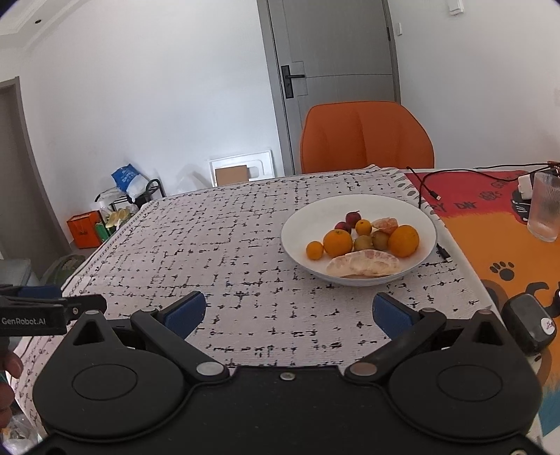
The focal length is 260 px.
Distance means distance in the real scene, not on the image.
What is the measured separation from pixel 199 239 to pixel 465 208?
0.49 meters

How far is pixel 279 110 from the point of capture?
1.64m

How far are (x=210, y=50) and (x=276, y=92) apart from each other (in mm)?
576

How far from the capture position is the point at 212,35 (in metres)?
1.37

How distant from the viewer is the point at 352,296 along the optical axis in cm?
28.1

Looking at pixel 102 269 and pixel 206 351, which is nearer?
pixel 206 351

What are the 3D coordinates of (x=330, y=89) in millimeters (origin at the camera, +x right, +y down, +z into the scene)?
(286, -955, 1554)

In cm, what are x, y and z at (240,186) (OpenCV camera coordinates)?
(-11.8, -11.5, 64.5)

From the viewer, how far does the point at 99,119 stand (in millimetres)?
1630

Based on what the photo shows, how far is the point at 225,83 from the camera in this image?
1557 millimetres

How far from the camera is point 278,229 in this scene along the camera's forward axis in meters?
0.42

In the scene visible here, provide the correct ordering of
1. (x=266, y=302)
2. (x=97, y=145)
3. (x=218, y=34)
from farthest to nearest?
(x=97, y=145) > (x=218, y=34) > (x=266, y=302)

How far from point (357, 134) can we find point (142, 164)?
1.77 meters

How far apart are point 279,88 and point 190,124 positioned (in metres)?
0.70

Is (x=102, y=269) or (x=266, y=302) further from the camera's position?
(x=102, y=269)

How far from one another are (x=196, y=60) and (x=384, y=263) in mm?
1865

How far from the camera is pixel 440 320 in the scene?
75 millimetres

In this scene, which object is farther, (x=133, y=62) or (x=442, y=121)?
(x=133, y=62)

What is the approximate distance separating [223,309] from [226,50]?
1778 mm

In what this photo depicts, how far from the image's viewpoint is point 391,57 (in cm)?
140.1

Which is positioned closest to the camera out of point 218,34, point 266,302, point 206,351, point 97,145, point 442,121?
point 206,351

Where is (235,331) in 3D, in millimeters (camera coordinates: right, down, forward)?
(-56, 105, 260)

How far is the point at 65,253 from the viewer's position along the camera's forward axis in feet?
6.74
